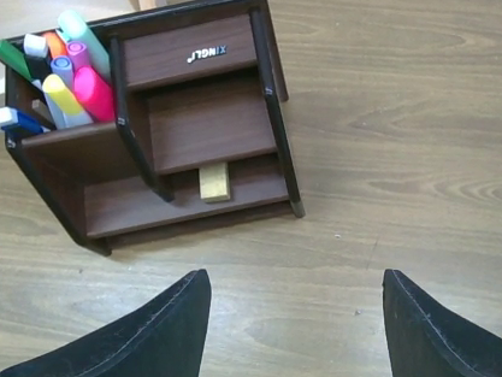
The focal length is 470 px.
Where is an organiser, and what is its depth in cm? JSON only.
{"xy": [127, 180], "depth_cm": 39.3}
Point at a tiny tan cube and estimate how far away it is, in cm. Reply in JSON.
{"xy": [212, 175], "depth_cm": 37.7}
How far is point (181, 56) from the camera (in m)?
0.330
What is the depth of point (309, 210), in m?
0.425
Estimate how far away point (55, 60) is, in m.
0.295
